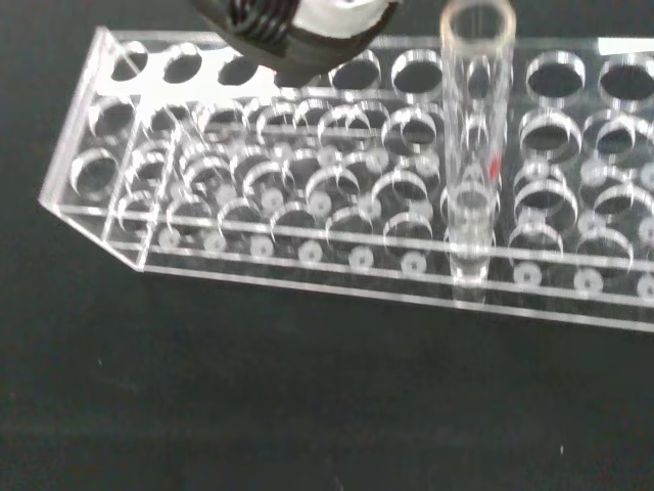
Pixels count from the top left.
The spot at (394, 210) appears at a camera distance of 11.2 inches.
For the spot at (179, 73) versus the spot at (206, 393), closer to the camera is the spot at (206, 393).
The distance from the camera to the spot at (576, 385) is 9.7 inches.
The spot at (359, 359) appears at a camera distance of 10.4 inches.
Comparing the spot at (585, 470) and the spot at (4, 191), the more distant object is the spot at (4, 191).
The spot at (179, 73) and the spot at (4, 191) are 4.4 inches apart.
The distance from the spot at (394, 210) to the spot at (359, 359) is 2.7 inches.
